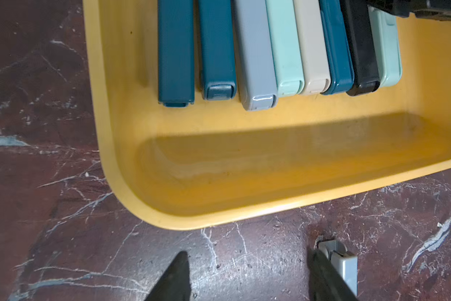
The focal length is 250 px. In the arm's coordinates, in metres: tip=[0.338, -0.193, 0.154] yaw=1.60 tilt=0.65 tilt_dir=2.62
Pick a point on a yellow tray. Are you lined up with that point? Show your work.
Yellow tray: pixel (207, 164)
Going straight down, the gripper lands at: (210, 214)
Offset right in the picture ≈ 0.011 m
Offset up in the picture ≈ 0.025 m
Picture right, in the arm's axes = (cos(yaw), sin(yaw)) = (cos(1.60), sin(1.60)) = (-0.029, 1.000)
Picture up, in the arm's axes = (-sin(yaw), cos(yaw)) = (-1.000, -0.029)
Move = offset right × picture right + offset up × picture up = 0.011 × (-0.029, 1.000) + 0.025 × (-1.000, -0.029) = (-0.025, 0.010) m
Goal = tip + move = (0.338, -0.193) + (-0.025, 0.010) = (0.313, -0.183) m
Length of the move = √((-0.025)² + 0.010²) = 0.027 m
Lined up (within 0.02 m)? 0.027 ≥ 0.02, so no
